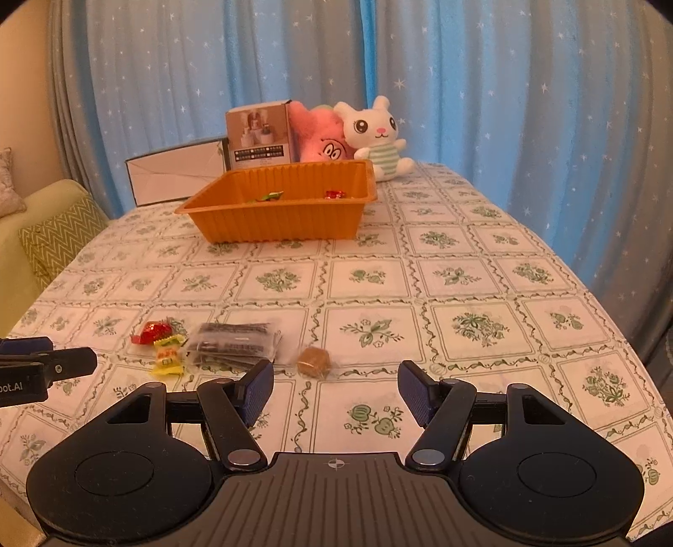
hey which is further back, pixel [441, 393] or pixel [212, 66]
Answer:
pixel [212, 66]
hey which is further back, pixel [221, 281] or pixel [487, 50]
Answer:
pixel [487, 50]
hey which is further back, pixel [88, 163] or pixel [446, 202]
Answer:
pixel [88, 163]
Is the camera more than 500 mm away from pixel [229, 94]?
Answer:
yes
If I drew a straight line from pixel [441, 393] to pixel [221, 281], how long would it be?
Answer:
approximately 325 mm
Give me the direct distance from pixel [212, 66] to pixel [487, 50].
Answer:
approximately 837 mm
